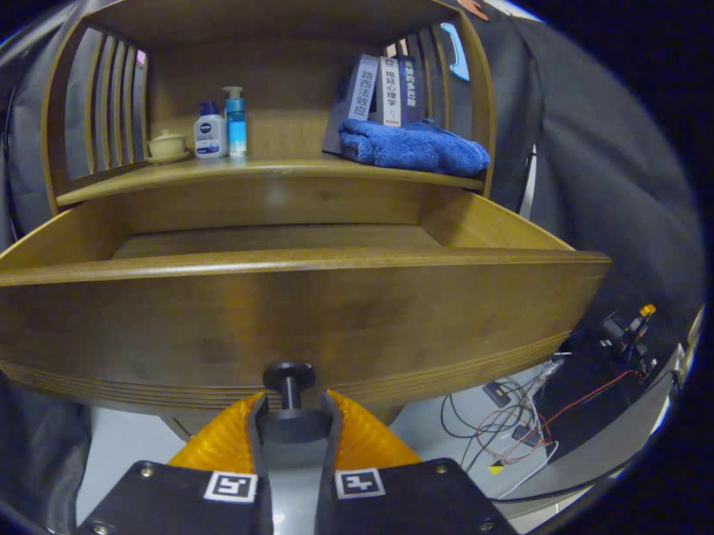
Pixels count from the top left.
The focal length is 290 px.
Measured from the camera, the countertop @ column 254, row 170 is 26 centimeters away.
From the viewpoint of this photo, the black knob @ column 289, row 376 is 12 centimeters away.
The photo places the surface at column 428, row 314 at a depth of 13 centimeters.
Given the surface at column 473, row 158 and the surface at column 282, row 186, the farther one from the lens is the surface at column 282, row 186.
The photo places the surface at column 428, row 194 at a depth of 41 centimeters.
